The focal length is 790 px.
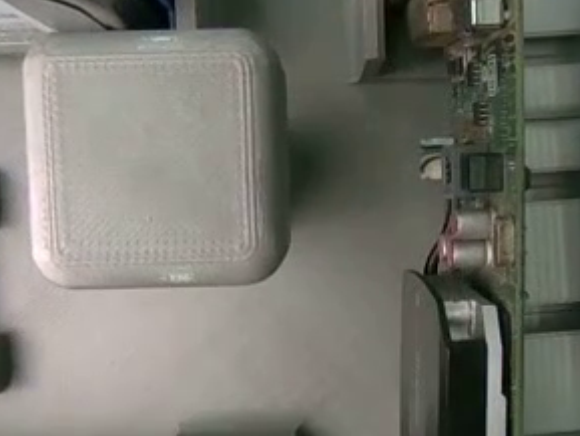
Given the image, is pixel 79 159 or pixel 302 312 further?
pixel 302 312

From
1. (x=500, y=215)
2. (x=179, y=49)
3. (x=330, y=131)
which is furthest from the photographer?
(x=330, y=131)

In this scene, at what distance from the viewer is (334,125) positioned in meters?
0.228

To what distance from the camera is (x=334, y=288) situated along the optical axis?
230 mm

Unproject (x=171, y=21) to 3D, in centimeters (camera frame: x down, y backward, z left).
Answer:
(-4.8, -19.8, 2.8)

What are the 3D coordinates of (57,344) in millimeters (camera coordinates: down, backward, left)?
(37, -235, 67)

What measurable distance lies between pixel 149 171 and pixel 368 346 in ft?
0.502

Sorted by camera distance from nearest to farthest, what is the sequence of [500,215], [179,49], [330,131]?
[179,49], [500,215], [330,131]

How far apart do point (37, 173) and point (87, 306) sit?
14.9 cm

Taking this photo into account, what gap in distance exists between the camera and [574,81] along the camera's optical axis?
0.749 ft

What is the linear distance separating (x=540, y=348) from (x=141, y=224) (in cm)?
17.5

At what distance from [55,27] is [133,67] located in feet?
0.342

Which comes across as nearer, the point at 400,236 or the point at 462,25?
the point at 462,25

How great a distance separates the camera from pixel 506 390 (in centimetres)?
14.2

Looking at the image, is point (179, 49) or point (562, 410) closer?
point (179, 49)

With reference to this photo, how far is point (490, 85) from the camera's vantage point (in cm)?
15.4

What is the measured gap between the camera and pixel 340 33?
227 mm

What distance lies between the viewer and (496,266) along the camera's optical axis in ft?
0.490

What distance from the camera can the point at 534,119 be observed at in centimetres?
23.0

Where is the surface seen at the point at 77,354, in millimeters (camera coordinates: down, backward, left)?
(40, -234, 62)

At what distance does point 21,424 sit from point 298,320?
0.087 m

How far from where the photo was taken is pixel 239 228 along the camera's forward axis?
0.291 ft
